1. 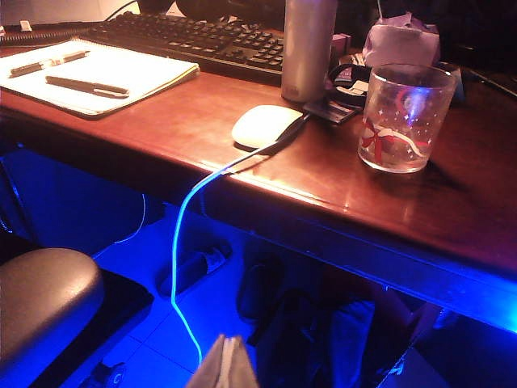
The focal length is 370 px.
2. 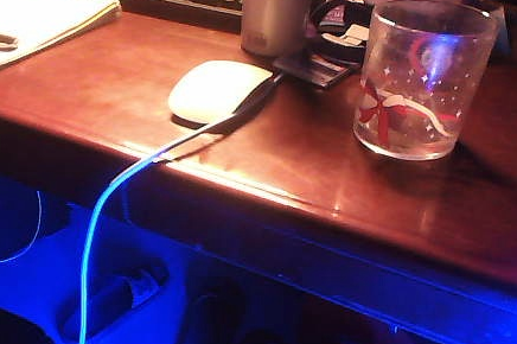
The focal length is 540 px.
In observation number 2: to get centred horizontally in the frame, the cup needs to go left.
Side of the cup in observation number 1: right.
